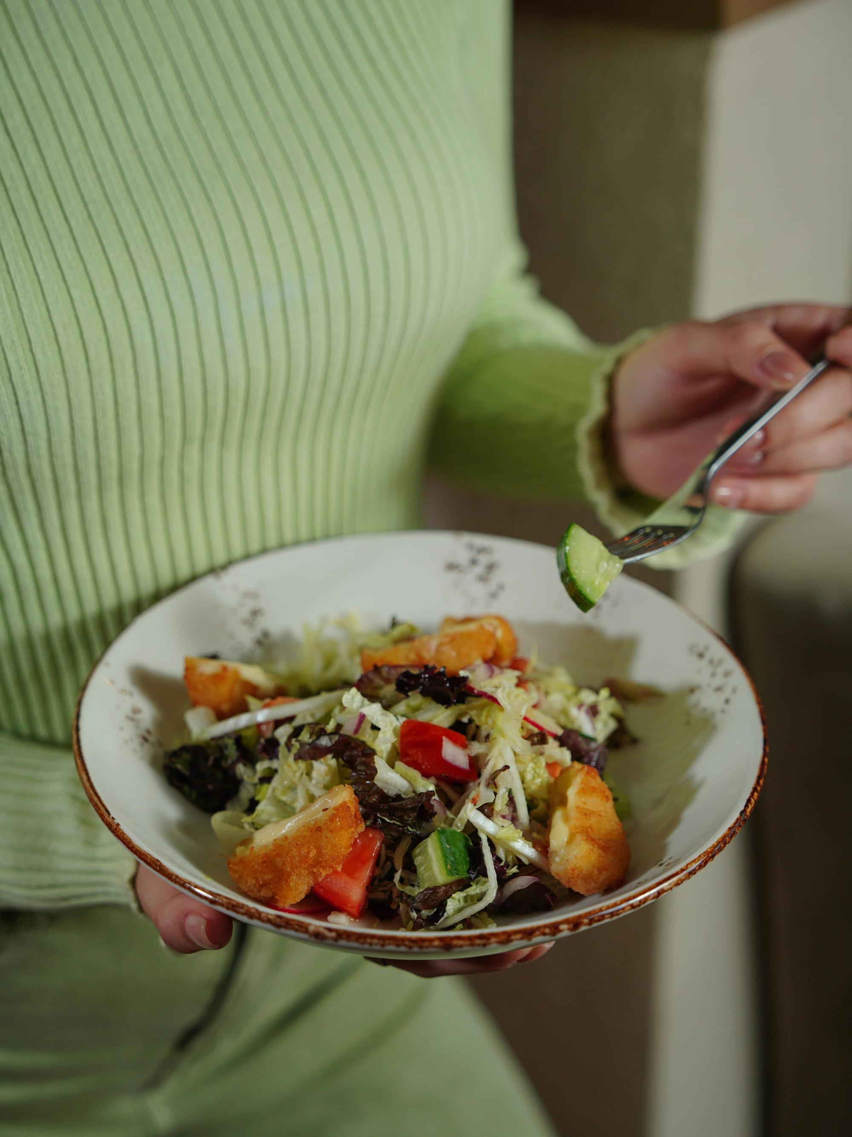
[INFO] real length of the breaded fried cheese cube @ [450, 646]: 5.8 cm
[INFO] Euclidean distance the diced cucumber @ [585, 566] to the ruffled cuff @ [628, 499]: 15.1 cm
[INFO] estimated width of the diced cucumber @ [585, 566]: 2.2 cm
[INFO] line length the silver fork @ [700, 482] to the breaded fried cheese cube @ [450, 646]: 12.4 cm
